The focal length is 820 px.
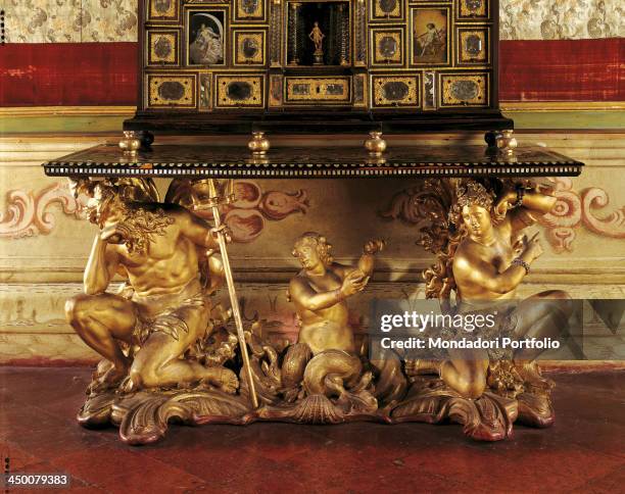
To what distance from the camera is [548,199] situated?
4.21 m

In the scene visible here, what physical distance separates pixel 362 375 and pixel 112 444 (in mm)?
1340

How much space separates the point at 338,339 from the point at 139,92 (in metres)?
1.82

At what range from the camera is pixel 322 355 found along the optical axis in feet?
14.1

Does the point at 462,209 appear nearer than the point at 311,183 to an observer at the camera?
Yes

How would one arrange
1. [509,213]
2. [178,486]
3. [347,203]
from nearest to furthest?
[178,486] → [509,213] → [347,203]

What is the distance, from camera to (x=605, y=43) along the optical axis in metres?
5.05

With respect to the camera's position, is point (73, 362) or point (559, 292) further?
point (73, 362)

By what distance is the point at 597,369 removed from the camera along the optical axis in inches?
205

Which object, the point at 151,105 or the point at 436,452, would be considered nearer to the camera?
the point at 436,452

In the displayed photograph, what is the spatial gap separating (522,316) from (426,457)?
3.26ft

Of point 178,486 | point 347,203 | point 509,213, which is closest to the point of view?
point 178,486

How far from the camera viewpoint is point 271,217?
207 inches

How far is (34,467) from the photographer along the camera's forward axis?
147 inches

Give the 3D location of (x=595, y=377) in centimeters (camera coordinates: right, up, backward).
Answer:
(175, -81, -508)

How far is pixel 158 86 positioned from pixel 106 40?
2.27 ft

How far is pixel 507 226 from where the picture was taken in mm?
4328

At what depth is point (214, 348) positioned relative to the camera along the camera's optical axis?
4473mm

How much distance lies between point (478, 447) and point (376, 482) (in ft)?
2.11

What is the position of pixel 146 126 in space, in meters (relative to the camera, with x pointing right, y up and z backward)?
(-0.94, 0.68, -4.64)

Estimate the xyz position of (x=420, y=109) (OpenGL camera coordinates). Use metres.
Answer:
(0.61, 0.78, -4.68)

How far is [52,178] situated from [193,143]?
3.23 ft

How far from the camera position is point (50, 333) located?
5355 millimetres
